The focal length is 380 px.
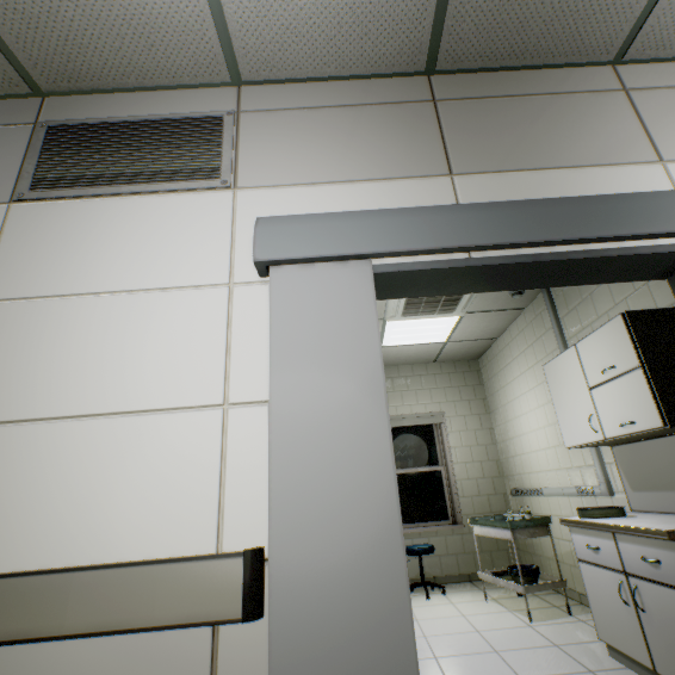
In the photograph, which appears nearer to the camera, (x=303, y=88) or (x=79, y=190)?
(x=79, y=190)

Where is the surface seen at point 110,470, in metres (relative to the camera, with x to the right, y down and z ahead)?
(-0.76, 0.45, 1.32)

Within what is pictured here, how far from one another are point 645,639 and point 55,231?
13.2ft

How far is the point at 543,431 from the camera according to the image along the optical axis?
14.9 feet

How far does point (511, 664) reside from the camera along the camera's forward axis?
280cm

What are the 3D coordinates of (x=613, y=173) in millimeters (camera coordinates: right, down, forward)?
(1288, -762, 1727)

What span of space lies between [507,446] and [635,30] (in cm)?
506

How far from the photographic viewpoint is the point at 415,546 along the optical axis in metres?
4.98

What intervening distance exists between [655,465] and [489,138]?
2.82 metres

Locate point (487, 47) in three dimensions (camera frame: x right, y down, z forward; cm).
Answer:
(75, -145, 189)

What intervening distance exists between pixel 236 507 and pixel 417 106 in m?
2.00

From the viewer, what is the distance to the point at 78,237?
5.56 ft

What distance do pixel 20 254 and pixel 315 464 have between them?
60.7 inches

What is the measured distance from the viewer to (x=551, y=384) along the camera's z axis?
3.52 m

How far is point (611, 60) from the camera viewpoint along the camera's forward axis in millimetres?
1967

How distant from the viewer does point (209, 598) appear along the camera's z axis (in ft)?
3.67

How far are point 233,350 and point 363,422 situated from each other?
574mm

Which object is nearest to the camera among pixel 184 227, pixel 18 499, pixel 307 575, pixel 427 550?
pixel 307 575

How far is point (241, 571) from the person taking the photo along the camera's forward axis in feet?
3.74

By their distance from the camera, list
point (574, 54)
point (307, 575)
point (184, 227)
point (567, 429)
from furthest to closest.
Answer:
point (567, 429)
point (574, 54)
point (184, 227)
point (307, 575)

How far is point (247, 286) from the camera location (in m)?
1.57

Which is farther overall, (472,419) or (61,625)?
(472,419)
